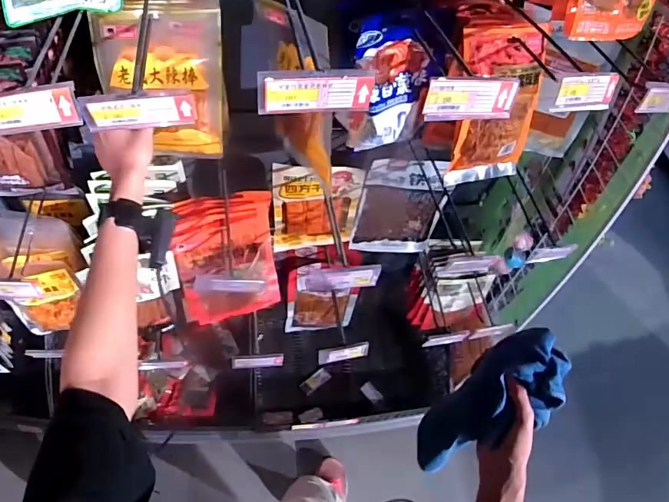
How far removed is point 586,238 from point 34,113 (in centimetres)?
92.2

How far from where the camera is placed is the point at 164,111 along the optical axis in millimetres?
368

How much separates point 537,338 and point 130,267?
480mm

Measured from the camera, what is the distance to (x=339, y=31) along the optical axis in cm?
56.3

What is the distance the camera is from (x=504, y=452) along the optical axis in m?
0.494

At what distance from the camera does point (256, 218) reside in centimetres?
75.9

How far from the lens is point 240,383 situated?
1.395 metres

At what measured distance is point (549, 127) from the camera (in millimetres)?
791

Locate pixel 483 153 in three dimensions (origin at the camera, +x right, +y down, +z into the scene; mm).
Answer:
(225, -132, 664)

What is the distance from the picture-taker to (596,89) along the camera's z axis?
0.460 metres

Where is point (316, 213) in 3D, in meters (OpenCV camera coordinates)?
(-0.035, -0.072, 0.923)

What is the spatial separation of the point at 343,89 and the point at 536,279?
0.861m

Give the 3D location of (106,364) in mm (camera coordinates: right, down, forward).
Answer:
(-200, 110, 387)

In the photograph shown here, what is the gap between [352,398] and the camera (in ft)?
4.943

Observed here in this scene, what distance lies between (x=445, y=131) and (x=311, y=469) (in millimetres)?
1311

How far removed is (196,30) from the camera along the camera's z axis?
0.531 meters

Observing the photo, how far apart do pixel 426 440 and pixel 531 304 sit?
0.635m
